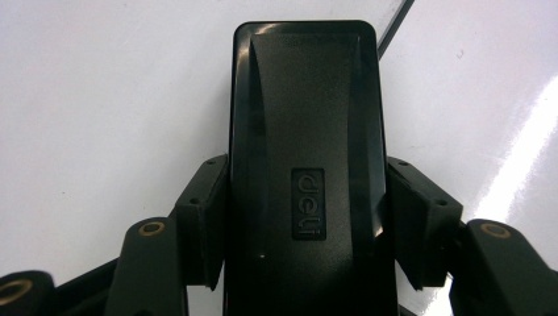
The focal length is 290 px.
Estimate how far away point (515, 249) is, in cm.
5.7
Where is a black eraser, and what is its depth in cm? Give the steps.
Pixel: (305, 165)
Endpoints: (229, 168), (384, 168)
Size in pixels = 384 − 229 = 155 px
Physical size ≈ 4.4 cm
Depth = focal length × physical size ÷ size in pixels = 290 × 4.4 ÷ 155 = 8.2 cm
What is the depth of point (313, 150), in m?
0.08
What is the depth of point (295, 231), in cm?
7.7
